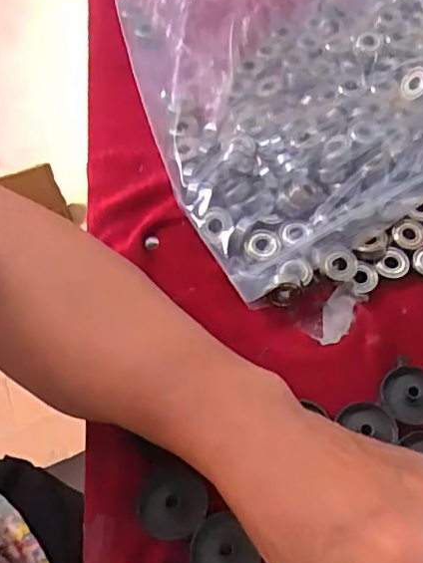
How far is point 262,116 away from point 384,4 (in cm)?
13.9

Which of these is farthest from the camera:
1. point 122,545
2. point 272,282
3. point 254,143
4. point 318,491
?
point 254,143

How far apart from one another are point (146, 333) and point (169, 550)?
0.105 metres

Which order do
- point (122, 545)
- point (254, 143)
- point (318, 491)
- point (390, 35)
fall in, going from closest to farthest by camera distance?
point (318, 491), point (122, 545), point (254, 143), point (390, 35)

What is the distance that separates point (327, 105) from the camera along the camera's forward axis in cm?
38.8

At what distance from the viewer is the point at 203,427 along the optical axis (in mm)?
235

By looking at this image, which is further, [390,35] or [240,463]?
[390,35]

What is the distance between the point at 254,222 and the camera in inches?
13.54

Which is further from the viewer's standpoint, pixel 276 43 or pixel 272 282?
pixel 276 43

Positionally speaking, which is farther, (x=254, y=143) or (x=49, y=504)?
(x=49, y=504)

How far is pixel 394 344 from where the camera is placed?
31.7cm

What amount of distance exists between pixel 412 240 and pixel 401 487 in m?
0.181

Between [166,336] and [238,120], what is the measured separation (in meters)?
0.185

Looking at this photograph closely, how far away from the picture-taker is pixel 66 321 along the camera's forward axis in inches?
11.06

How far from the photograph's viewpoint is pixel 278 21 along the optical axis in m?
0.436

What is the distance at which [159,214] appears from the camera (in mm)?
367

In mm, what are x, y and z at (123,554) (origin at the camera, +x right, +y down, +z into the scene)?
(-42, 129, 269)

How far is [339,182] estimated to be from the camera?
0.348 m

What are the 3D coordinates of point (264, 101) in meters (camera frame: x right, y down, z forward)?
(0.037, -0.119, 0.400)

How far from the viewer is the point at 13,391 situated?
1.039 m

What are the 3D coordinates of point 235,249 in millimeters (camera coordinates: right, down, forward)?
(15, -18, 340)

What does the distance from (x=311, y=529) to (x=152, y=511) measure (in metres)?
0.096
